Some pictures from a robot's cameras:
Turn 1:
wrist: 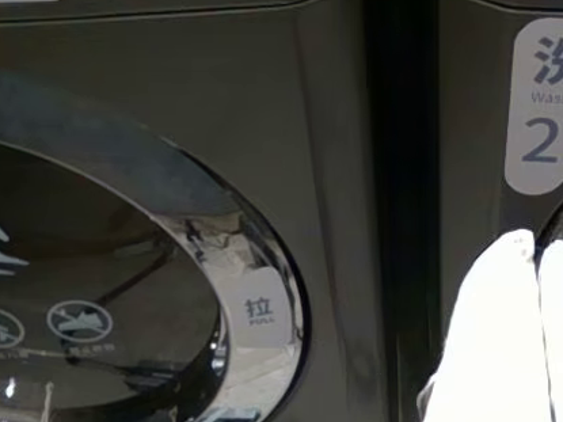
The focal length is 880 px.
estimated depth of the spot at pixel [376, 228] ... 75 centimetres
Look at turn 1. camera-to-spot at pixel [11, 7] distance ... 58 centimetres
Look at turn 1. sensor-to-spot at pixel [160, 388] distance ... 88 centimetres
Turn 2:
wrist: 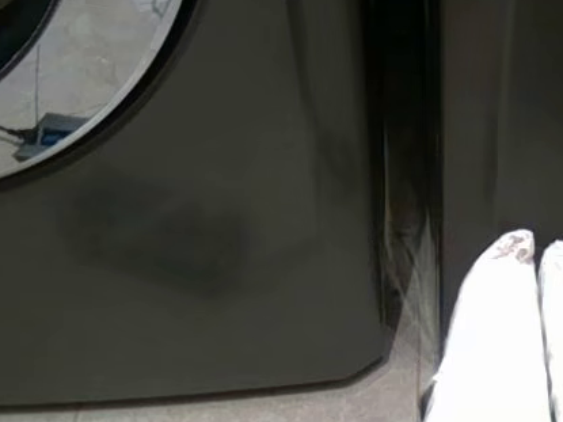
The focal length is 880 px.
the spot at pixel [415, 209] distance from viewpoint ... 79 centimetres
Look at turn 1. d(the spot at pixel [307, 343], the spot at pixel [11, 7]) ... 38 centimetres
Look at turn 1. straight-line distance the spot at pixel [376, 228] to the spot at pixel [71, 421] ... 39 centimetres
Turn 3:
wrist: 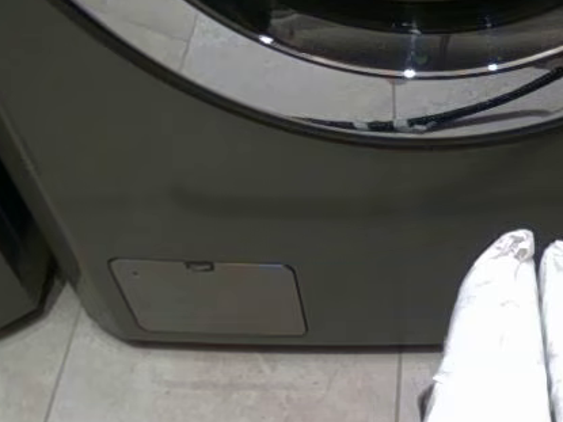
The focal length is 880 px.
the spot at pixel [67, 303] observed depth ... 97 centimetres
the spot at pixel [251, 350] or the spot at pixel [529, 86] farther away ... The spot at pixel [251, 350]
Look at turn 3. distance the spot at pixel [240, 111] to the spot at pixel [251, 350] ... 32 centimetres
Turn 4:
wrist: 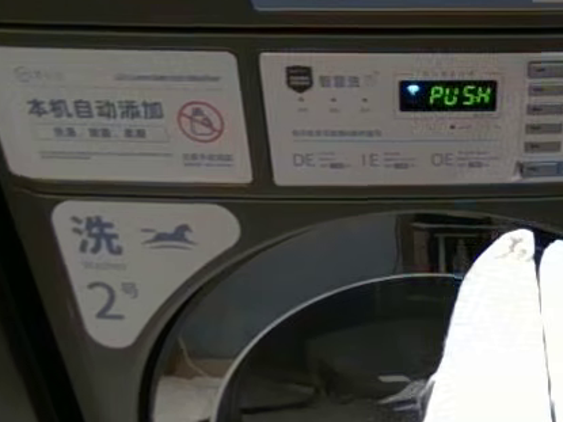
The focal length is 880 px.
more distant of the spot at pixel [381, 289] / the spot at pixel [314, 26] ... The spot at pixel [381, 289]
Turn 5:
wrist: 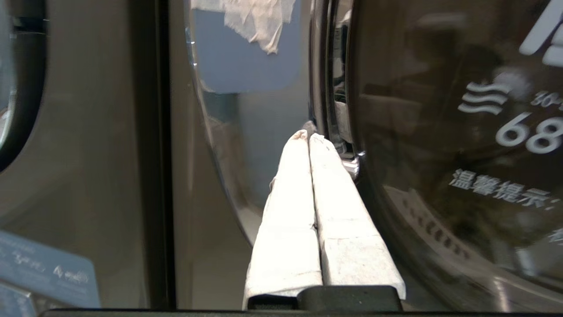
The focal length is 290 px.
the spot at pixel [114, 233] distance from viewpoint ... 28 centimetres
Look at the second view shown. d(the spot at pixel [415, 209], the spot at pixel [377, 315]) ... 11 centimetres
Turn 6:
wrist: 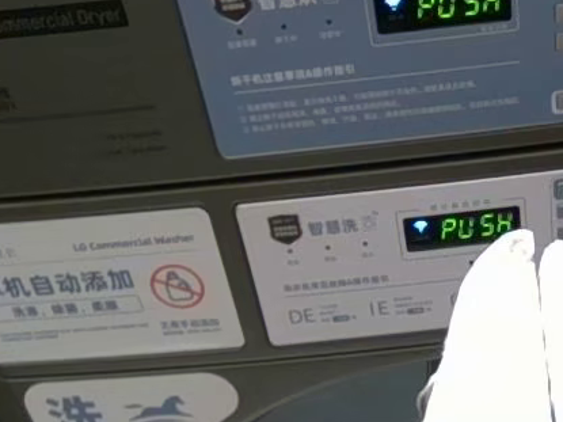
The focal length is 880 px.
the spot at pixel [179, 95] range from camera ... 51 centimetres
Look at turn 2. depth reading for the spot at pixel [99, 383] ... 86 centimetres
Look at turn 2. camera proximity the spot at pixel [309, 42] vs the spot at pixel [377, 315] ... The spot at pixel [309, 42]
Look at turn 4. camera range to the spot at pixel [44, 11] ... 66 centimetres
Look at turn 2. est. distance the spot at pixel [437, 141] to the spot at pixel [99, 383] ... 39 centimetres
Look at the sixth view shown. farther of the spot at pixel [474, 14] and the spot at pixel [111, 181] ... The spot at pixel [111, 181]
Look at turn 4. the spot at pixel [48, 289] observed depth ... 80 centimetres
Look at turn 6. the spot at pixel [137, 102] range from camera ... 51 centimetres
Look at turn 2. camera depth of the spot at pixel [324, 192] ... 69 centimetres
